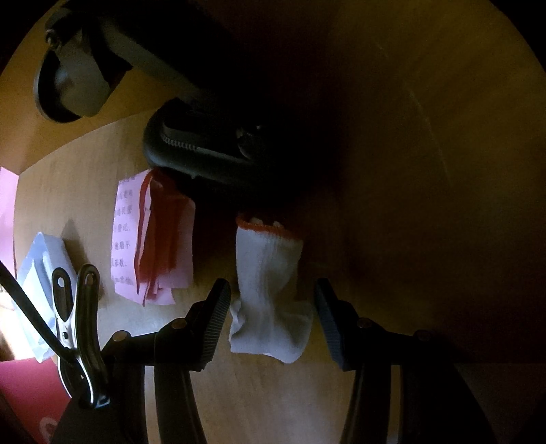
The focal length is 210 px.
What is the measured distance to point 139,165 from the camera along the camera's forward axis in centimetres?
14.3

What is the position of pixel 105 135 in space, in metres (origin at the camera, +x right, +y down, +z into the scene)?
(-0.165, -0.091, 0.141)

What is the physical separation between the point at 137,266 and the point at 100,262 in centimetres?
7.8

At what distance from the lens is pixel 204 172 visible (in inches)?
4.48

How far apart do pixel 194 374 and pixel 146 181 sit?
0.472ft

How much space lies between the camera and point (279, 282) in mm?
111

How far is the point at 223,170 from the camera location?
0.113 meters

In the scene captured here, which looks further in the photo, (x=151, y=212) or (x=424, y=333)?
(x=151, y=212)

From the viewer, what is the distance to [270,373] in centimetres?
13.4

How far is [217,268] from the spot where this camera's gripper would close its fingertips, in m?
0.042

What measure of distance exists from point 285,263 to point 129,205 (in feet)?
0.350

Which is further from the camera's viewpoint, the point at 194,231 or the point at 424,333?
the point at 194,231

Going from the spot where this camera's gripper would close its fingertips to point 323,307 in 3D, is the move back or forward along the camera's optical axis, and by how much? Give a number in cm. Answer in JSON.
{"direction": "back", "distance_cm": 3.1}

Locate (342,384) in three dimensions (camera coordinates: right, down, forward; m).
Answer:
(0.061, 0.136, 0.138)

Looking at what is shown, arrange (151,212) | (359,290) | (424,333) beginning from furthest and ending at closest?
(359,290) > (151,212) > (424,333)

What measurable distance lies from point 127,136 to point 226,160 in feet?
0.395

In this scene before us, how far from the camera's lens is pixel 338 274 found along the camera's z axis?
0.491ft

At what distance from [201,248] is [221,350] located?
0.255 ft

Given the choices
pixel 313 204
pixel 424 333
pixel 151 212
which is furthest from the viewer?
pixel 313 204

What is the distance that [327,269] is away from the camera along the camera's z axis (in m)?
0.150

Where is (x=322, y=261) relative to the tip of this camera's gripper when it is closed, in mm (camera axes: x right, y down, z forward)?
(35, -12, 21)

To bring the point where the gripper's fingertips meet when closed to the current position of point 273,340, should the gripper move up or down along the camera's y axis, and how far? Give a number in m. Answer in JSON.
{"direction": "down", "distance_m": 0.027}

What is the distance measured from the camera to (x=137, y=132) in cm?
14.5

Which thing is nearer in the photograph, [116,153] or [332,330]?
[332,330]

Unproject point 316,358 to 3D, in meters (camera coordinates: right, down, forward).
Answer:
(0.034, 0.103, 0.139)

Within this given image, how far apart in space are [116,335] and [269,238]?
0.088m

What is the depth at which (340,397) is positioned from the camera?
136mm
